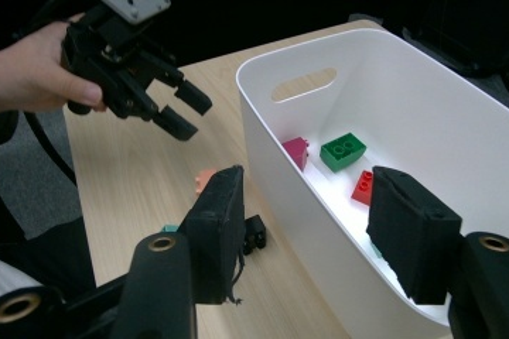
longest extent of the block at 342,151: 5.4 cm
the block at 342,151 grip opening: 3.8 cm
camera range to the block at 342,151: 37.3 cm
